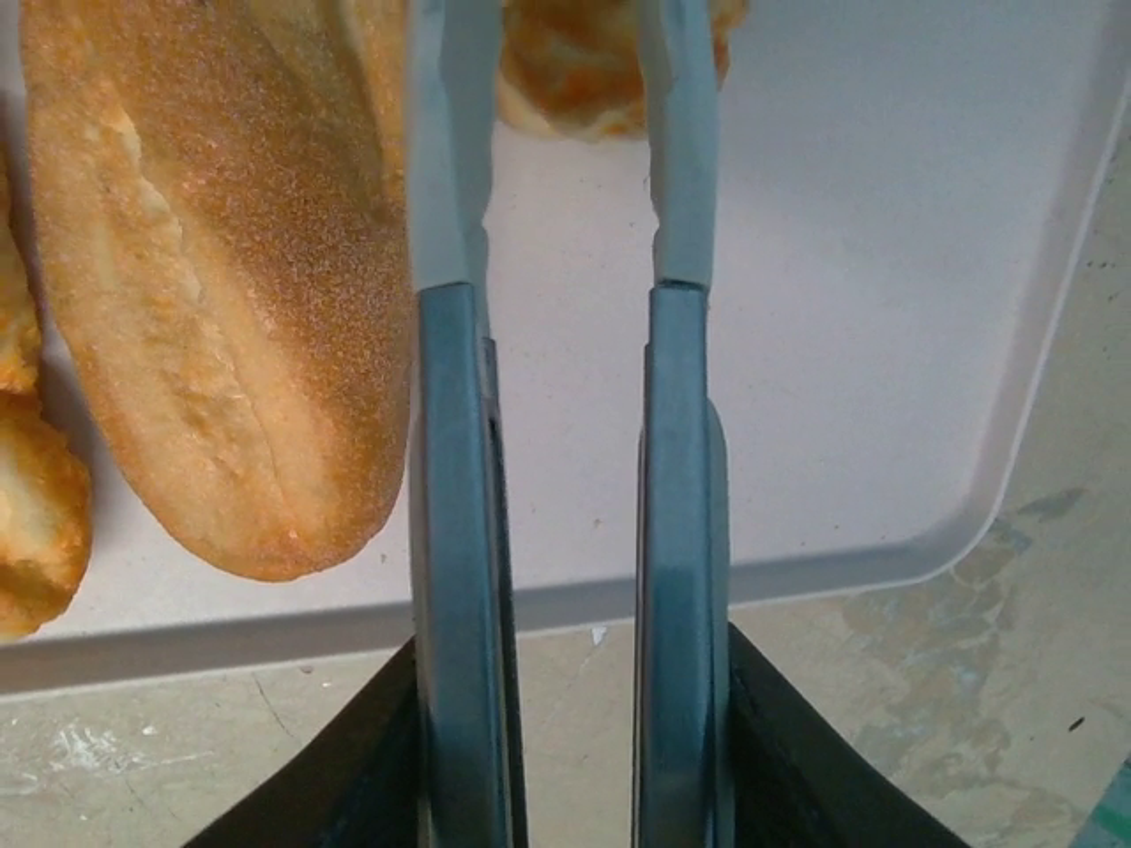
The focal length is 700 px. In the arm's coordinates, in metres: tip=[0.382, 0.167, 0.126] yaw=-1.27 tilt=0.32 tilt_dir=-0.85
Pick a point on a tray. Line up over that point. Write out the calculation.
Tray: pixel (916, 149)
Going straight down, the gripper lands at: (576, 655)
Offset right in the image ≈ 0.141 m
Offset up in the image ≈ 0.066 m
Image right, in the arm's axes = (cos(yaw), sin(yaw)) = (cos(-1.27), sin(-1.27)) = (0.296, -0.955)
Image up, in the arm's axes = (-sin(yaw), cos(yaw)) = (0.955, 0.296)
Move = offset right × image right + offset up × image up = 0.141 × (0.296, -0.955) + 0.066 × (0.955, 0.296) = (0.105, -0.115) m
Target = tip + move = (0.382, 0.167) + (0.105, -0.115) = (0.487, 0.052) m
Length of the move = √(0.105² + (-0.115)²) = 0.156 m
Lined up before moving (within 0.02 m)? 0.156 ≥ 0.02, so no
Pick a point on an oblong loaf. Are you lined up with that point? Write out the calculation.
Oblong loaf: pixel (218, 198)
Going straight down, the gripper lands at: (576, 655)
Offset right in the image ≈ -0.046 m
Offset up in the image ≈ 0.059 m
Image right, in the arm's axes = (cos(yaw), sin(yaw)) = (cos(-1.27), sin(-1.27)) = (0.296, -0.955)
Image up, in the arm's axes = (-sin(yaw), cos(yaw)) = (0.955, 0.296)
Move = offset right × image right + offset up × image up = -0.046 × (0.296, -0.955) + 0.059 × (0.955, 0.296) = (0.043, 0.061) m
Target = tip + move = (0.382, 0.167) + (0.043, 0.061) = (0.425, 0.228) m
Length of the move = √(0.043² + 0.061²) = 0.075 m
Lined up (within 0.02 m)? 0.075 ≥ 0.02, so no
